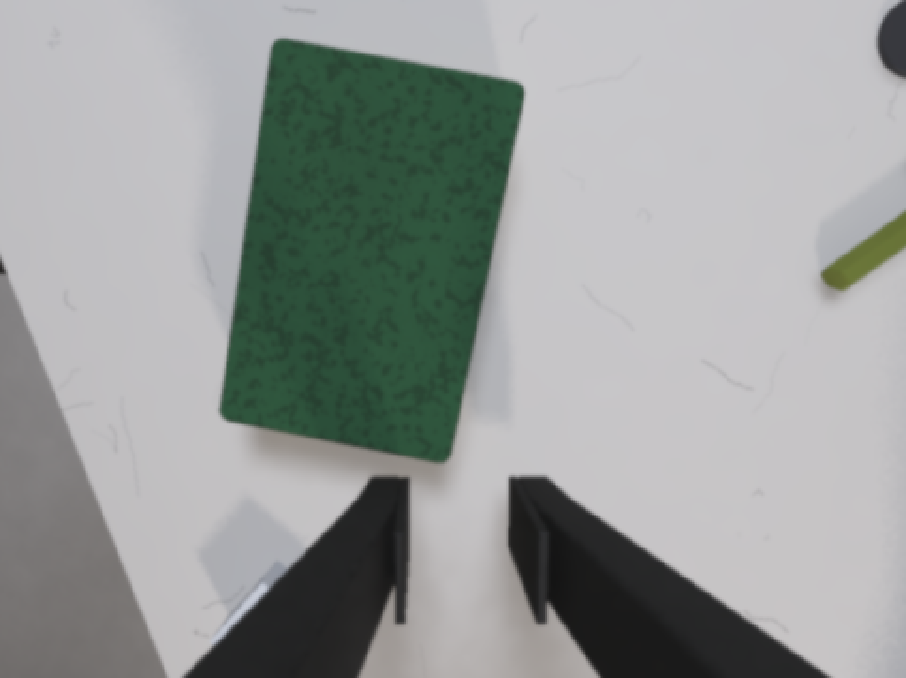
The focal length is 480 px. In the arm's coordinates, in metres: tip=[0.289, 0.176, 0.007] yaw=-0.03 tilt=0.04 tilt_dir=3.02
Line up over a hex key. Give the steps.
Hex key: pixel (899, 226)
Spot straight below the gripper: (456, 487)
Error right in the image ≈ 0.127 m
Error up in the image ≈ 0.082 m
Image right, in the arm's axes = (cos(yaw), sin(yaw)) = (cos(-0.03), sin(-0.03)) = (1.000, -0.030)
Image up, in the arm's axes = (-sin(yaw), cos(yaw)) = (0.030, 1.000)
Move = error right × image right + error up × image up = 0.127 × (1.000, -0.030) + 0.082 × (0.030, 1.000) = (0.129, 0.078) m
Target = tip + move = (0.289, 0.176) + (0.129, 0.078) = (0.418, 0.254) m
Distance to move = √(0.129² + 0.078²) = 0.151 m
Lined up to begin with (within 0.02 m)? 0.151 ≥ 0.02, so no
